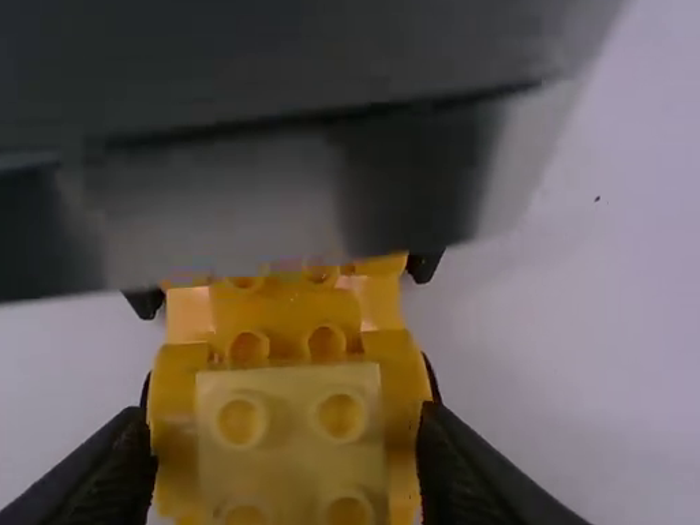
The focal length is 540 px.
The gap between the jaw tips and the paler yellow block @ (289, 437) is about 0.6 cm.
